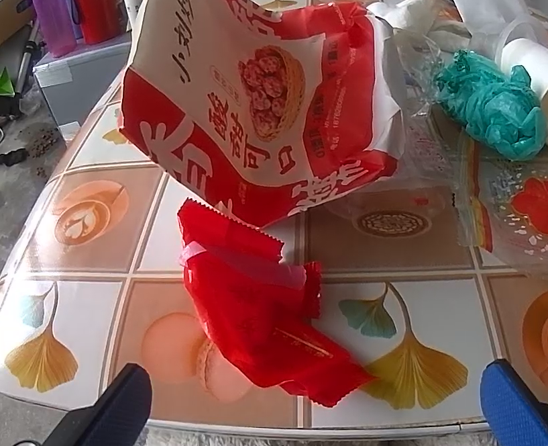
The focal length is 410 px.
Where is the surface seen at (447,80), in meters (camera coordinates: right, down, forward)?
(0.135, -0.117, 0.296)

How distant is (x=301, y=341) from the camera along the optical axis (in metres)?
0.19

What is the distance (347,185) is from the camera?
0.22m

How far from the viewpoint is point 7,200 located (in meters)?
1.13

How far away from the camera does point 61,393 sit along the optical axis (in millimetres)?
190

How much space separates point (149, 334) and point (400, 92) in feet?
0.61

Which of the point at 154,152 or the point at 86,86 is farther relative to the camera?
the point at 86,86

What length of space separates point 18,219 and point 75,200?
98.1cm

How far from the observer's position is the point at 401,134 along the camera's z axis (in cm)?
20.9

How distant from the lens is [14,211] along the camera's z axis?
108.6cm

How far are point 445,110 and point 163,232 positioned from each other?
22.3 cm

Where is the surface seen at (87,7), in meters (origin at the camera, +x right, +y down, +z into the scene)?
(-0.381, -0.432, 0.683)

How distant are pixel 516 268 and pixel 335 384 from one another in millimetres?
136

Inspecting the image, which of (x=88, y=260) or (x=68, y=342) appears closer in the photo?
(x=68, y=342)

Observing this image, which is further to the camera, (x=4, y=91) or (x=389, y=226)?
(x=4, y=91)

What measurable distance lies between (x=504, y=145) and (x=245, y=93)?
0.17 metres

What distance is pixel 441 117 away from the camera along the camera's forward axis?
29.6 centimetres

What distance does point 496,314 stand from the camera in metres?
0.20

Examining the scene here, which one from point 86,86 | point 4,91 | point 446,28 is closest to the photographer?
point 446,28

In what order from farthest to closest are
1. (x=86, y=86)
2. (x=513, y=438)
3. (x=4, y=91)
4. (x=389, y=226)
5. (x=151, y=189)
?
(x=4, y=91) > (x=86, y=86) > (x=151, y=189) > (x=389, y=226) > (x=513, y=438)

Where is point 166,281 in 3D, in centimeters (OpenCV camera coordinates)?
(-6.2, 3.3, 23.2)

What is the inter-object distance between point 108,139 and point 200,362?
0.751ft

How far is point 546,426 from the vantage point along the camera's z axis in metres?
0.07
